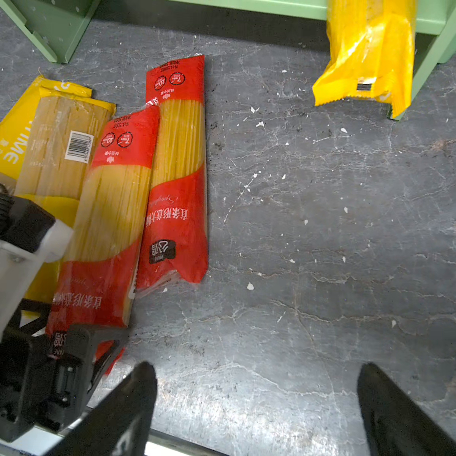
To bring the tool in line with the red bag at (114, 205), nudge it left.
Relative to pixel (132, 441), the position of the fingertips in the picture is higher.
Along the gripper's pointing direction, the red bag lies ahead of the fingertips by 0.202 metres.
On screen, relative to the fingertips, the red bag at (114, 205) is higher.
